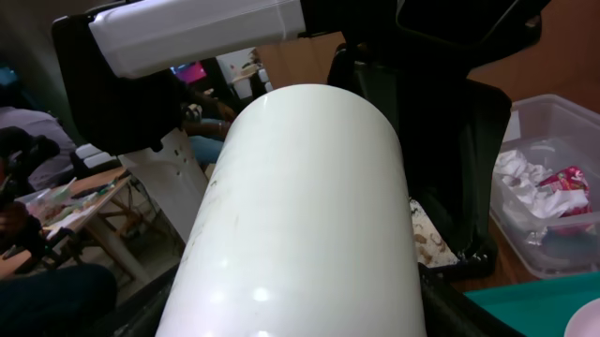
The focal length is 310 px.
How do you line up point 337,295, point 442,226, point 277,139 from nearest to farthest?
point 337,295 → point 277,139 → point 442,226

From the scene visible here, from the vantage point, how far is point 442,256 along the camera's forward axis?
0.482 meters

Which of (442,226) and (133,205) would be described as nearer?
(442,226)

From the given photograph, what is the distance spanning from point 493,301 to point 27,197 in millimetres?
2657

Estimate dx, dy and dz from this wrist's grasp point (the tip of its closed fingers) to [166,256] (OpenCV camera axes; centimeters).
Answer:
(-114.0, 75.2, 254.3)

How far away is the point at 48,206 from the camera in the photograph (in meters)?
1.777

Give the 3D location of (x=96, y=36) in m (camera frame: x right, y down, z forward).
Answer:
(-0.169, -0.110, 0.252)

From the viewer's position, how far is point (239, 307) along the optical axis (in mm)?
56

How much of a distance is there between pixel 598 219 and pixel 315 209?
430 millimetres

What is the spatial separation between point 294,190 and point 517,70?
92.5 centimetres

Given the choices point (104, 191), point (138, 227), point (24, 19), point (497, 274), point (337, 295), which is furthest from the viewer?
point (24, 19)

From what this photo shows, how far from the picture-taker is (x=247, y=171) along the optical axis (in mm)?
76

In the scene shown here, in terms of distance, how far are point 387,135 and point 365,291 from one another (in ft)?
0.164

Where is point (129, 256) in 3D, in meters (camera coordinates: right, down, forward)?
(-1.053, 0.562, 1.898)

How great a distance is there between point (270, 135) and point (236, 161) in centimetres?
1.1

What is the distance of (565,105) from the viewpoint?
0.542 metres

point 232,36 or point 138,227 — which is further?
point 138,227

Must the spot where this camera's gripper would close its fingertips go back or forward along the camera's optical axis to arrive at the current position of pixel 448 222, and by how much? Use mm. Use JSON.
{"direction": "forward", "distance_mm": 38}

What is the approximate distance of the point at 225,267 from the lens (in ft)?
0.206

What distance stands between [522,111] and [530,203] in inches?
9.33

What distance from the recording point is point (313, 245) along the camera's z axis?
0.206ft

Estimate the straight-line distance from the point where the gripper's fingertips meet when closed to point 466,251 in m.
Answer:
0.069

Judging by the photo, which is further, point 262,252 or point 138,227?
point 138,227

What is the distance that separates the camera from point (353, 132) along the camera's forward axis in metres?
0.084

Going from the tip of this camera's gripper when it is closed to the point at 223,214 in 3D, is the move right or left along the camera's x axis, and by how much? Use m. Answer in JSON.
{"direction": "left", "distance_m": 0.017}

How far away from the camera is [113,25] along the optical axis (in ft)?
0.813

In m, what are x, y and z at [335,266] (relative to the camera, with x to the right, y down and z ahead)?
(0.008, 0.020, 0.062)
